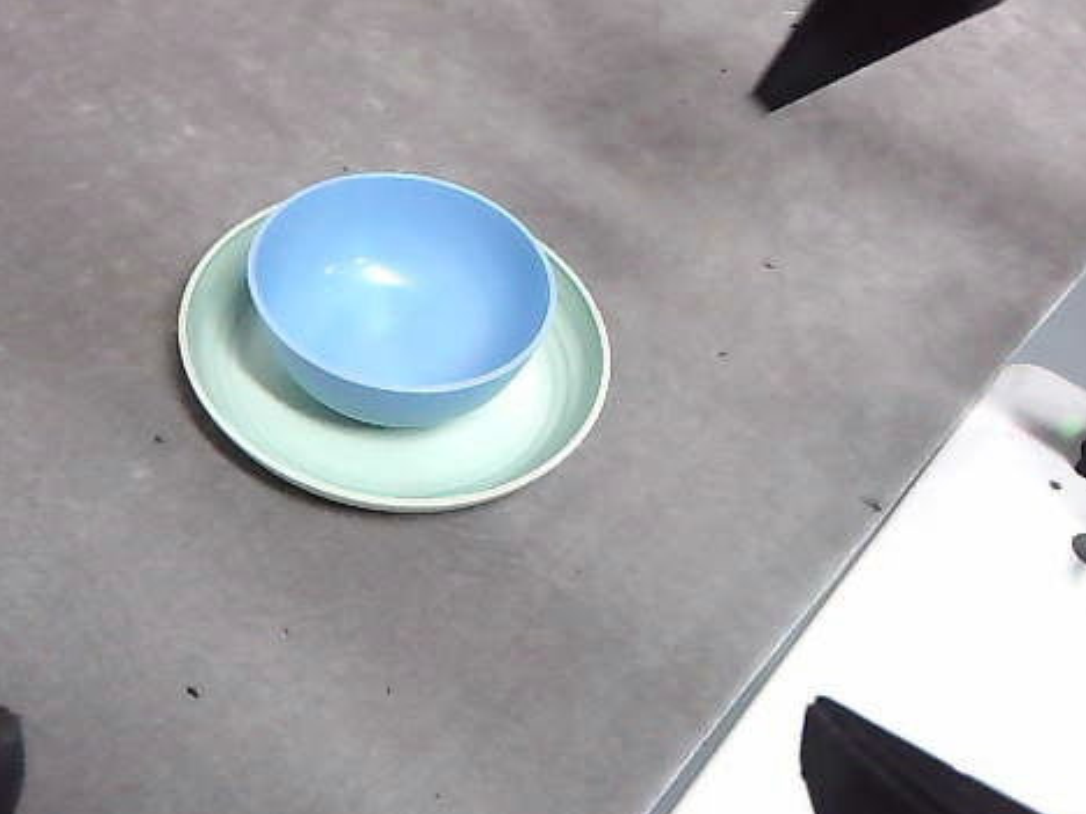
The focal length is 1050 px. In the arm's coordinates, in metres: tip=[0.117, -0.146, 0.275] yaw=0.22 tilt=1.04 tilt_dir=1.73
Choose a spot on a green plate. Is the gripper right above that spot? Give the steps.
Green plate: at (562, 397)
Spot straight below the gripper: below the image
Gap right in the image: about 0.091 m
Gap up in the image: about 0.290 m
Image right, in the arm's axes = (cos(yaw), sin(yaw)) = (cos(0.22), sin(0.22)) = (0.976, 0.218)
Image up, in the arm's axes = (-sin(yaw), cos(yaw)) = (-0.218, 0.976)
Move = gap right * image right + gap up * image up = 0.091 * (0.976, 0.218) + 0.290 * (-0.218, 0.976) = (0.026, 0.303) m
Goal = tip + move = (0.117, -0.146) + (0.026, 0.303) = (0.143, 0.157) m
Distance to move = sqrt(0.026^2 + 0.303^2) = 0.304 m
Lined up (within 0.02 m)? 0.304 >= 0.02, so no
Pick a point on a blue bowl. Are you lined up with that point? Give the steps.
Blue bowl: at (400, 291)
Spot straight below the gripper: below the image
Gap right in the image: about 0.013 m
Gap up in the image: about 0.348 m
Image right, in the arm's axes = (cos(yaw), sin(yaw)) = (cos(0.22), sin(0.22)) = (0.976, 0.218)
Image up, in the arm's axes = (-sin(yaw), cos(yaw)) = (-0.218, 0.976)
Move = gap right * image right + gap up * image up = 0.013 * (0.976, 0.218) + 0.348 * (-0.218, 0.976) = (-0.063, 0.342) m
Goal = tip + move = (0.117, -0.146) + (-0.063, 0.342) = (0.054, 0.196) m
Distance to move = sqrt((-0.063)^2 + 0.342^2) = 0.348 m
Lined up (within 0.02 m)? 0.348 >= 0.02, so no
